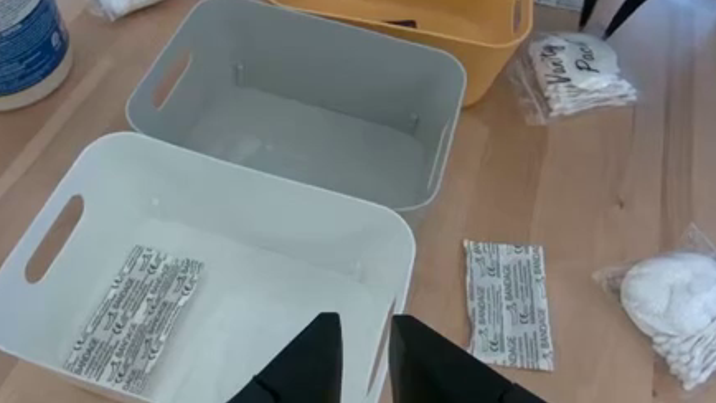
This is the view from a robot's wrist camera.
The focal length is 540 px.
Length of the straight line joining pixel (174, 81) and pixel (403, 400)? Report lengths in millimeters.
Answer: 379 mm.
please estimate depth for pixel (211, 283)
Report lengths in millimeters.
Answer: 339 mm.
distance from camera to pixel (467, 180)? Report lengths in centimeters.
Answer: 42.2 cm.
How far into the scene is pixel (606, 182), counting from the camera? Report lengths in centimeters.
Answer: 44.0 cm.
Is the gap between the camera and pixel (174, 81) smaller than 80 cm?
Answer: Yes.
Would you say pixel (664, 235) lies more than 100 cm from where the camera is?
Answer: No.
